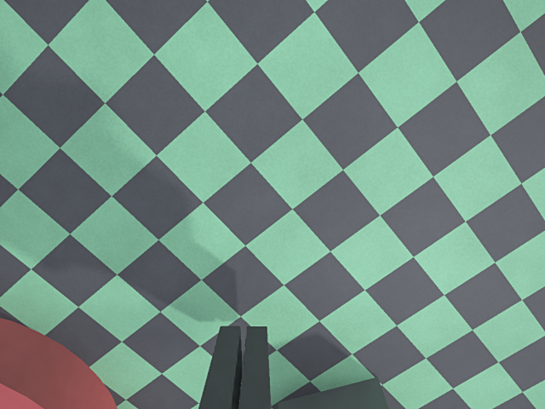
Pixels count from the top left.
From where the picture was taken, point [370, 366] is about 15.6 centimeters away.
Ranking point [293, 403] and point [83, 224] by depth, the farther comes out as point [293, 403].
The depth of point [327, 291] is 14.3 centimeters.
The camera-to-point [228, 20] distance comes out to 10.9 centimeters.
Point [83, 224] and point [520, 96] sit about 14.5 centimeters from each other.
